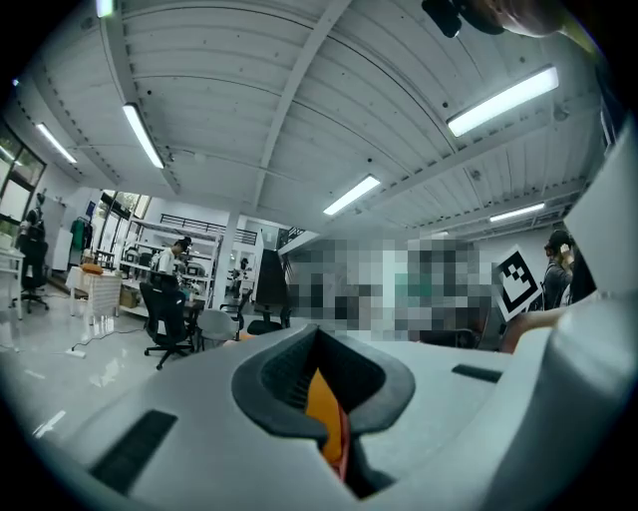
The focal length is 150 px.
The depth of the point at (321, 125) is 1.4m.
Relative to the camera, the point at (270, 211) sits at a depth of 3.5m.
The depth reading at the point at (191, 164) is 1.9m.
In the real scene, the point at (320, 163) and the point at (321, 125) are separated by 0.6m, point to point.
